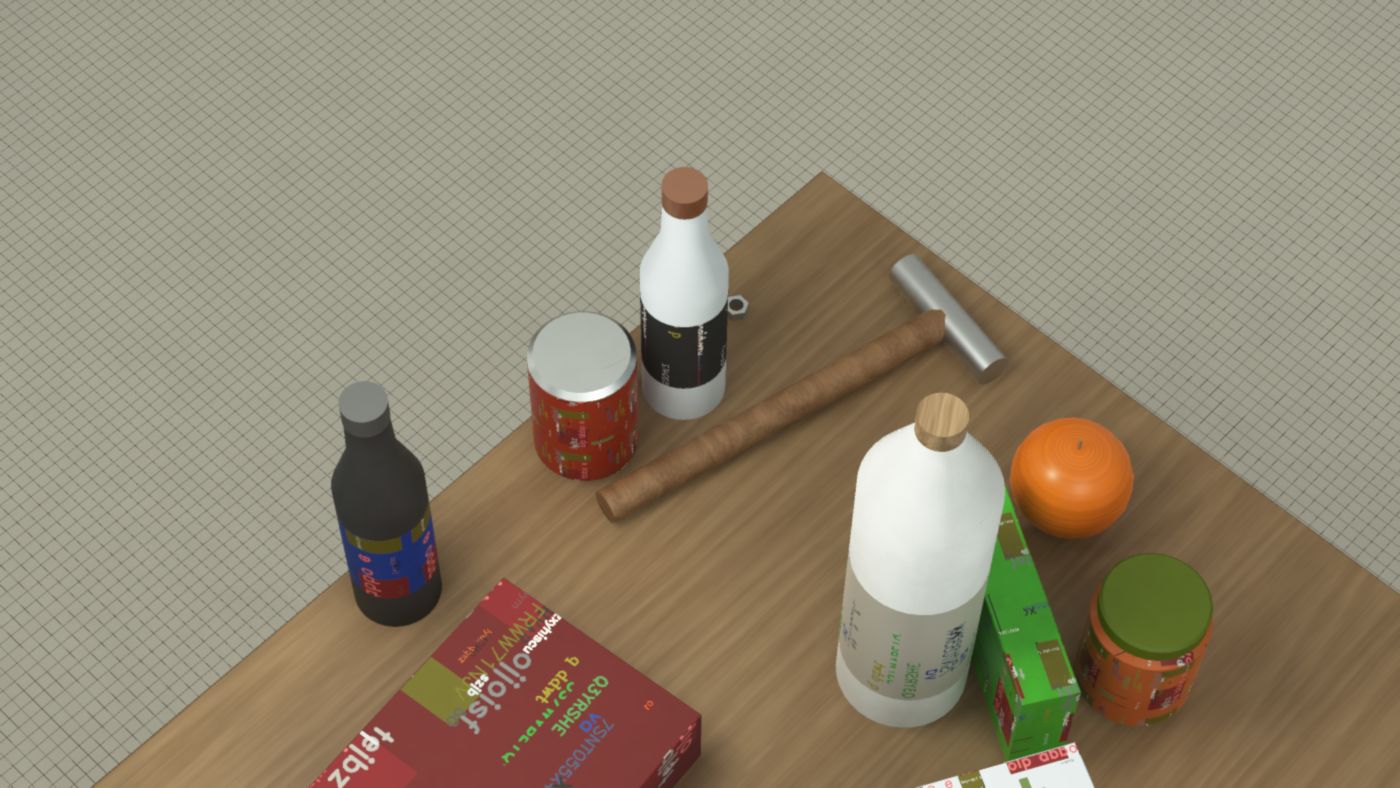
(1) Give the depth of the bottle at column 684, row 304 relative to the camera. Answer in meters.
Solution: About 1.67m
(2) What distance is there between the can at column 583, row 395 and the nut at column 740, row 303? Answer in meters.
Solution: About 0.21m
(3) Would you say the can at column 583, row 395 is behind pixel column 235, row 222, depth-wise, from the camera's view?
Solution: No
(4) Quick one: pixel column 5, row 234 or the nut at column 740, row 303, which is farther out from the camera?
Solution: Pixel column 5, row 234
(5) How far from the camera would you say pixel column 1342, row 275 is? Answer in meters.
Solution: About 2.82m
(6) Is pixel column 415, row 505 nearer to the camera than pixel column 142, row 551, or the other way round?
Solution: Pixel column 415, row 505
